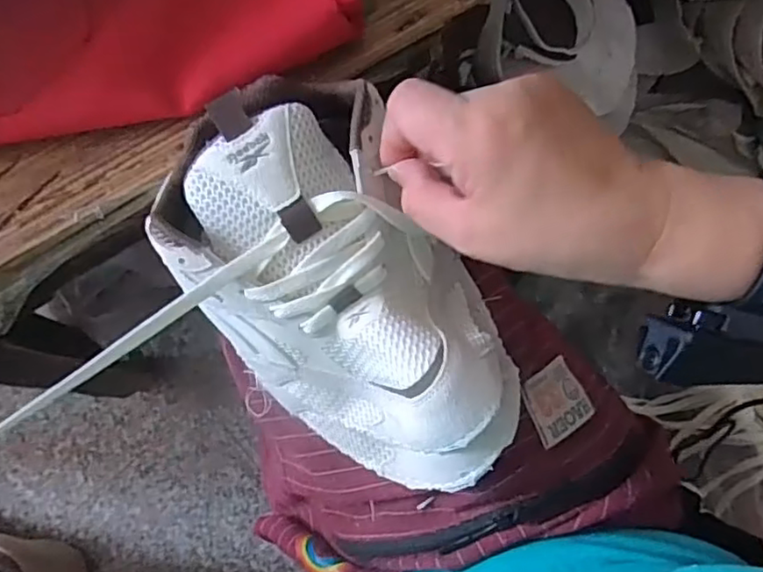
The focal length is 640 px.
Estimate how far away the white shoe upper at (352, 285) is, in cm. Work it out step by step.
Edge pixels: (250, 83), (457, 492)
True size ≈ 24.4 cm
Size in pixels = √((457 − 250)² + (492 − 83)²) = 458 px
Depth = focal length × true size / size in pixels = 640 × 24.4 / 458 = 34.1 cm
